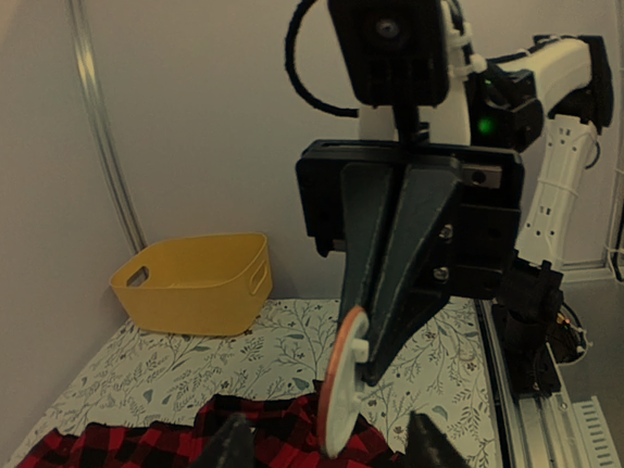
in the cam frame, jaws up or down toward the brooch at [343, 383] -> Head up to aim at the brooch at [343, 383].
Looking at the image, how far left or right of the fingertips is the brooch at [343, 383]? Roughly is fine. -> Estimate: 3 millimetres right.
